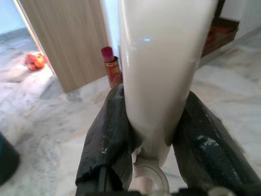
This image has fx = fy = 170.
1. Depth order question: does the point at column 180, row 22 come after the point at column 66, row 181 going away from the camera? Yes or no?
No
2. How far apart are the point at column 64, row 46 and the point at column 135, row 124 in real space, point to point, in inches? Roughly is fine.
48 inches
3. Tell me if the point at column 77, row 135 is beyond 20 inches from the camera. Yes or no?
Yes
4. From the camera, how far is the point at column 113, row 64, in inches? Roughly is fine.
46 inches
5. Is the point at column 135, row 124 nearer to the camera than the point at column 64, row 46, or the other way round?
The point at column 135, row 124
